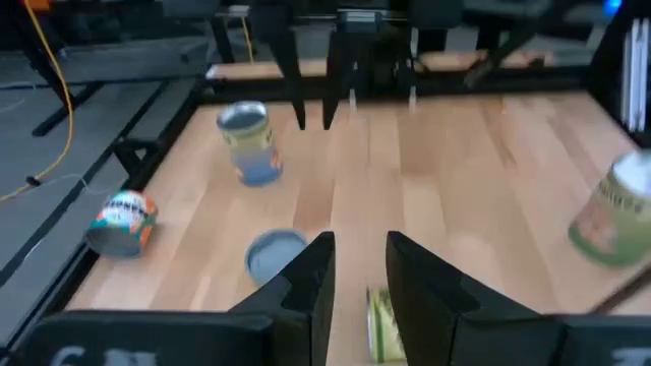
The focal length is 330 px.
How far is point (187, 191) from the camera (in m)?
0.481
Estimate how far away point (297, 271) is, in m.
0.075
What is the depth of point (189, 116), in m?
0.626
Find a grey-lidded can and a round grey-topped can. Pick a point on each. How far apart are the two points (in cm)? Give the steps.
Grey-lidded can: at (611, 225), depth: about 31.2 cm
Round grey-topped can: at (277, 247), depth: about 33.8 cm
Gap across the image: about 32.5 cm
Depth gap = 33.8 - 31.2 = 2.6 cm
Total distance = sqrt(gap across the image^2 + depth gap^2) = sqrt(32.5^2 + 2.6^2) = 32.6 cm
